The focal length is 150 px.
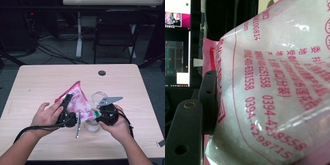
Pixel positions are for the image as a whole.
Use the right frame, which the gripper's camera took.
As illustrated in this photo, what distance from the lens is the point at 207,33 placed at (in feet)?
4.106

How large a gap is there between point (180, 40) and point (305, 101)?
1.869m

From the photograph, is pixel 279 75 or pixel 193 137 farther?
pixel 279 75

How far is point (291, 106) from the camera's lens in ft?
0.222

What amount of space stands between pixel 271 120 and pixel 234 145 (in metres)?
0.022

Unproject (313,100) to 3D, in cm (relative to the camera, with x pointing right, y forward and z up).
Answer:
(2.8, 6.9, -0.8)

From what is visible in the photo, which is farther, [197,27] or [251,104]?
[197,27]

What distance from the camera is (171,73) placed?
5.502 feet

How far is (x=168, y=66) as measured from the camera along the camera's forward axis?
1660 mm

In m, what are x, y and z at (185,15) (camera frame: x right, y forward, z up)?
(-0.727, 1.677, 0.797)

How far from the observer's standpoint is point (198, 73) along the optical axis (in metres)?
1.754

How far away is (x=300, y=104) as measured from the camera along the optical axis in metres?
0.068

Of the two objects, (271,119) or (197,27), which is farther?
(197,27)

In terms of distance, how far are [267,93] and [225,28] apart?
1.306m

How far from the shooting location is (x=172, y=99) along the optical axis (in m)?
1.958

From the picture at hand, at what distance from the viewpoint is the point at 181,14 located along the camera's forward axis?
166.4cm

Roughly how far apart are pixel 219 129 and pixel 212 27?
130.2cm

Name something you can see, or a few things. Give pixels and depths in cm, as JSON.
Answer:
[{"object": "lit monitor", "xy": [173, 45], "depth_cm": 165.3}]
